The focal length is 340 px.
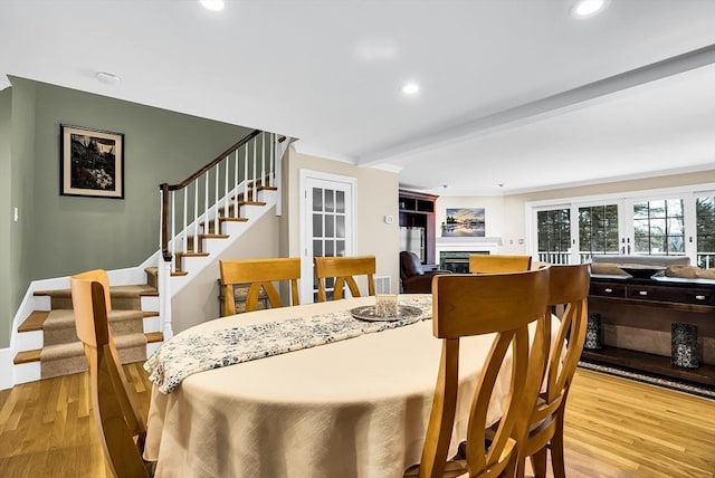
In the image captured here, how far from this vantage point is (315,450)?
71 centimetres

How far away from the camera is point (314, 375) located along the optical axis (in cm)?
85

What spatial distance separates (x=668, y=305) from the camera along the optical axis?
2637 mm

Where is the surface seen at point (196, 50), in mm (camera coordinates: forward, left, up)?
(2129, 1005, 1172)

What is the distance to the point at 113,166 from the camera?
4199 mm

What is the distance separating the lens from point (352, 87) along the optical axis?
8.73ft

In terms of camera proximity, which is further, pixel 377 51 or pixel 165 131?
pixel 165 131

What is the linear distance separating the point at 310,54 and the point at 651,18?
190 centimetres

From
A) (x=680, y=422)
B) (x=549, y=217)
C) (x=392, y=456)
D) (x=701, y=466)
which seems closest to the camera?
(x=392, y=456)

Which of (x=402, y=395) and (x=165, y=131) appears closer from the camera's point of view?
(x=402, y=395)

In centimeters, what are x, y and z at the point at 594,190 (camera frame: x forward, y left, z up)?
(677, -470, 96)

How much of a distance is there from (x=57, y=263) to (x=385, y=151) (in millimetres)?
4039

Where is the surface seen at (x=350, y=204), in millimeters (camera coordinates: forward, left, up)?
(4707, 100, 469)

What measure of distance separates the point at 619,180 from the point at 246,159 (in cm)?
668

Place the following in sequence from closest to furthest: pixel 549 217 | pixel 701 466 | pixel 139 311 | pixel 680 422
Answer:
pixel 701 466 < pixel 680 422 < pixel 139 311 < pixel 549 217

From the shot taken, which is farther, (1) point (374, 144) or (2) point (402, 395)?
(1) point (374, 144)

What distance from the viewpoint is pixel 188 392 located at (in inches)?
31.6

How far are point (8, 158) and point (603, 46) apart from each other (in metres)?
4.35

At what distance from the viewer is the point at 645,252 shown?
20.2 feet

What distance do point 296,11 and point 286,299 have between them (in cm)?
321

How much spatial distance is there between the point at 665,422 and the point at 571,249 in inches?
228

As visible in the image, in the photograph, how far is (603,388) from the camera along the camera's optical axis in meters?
2.58

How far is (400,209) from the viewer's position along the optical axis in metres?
6.60
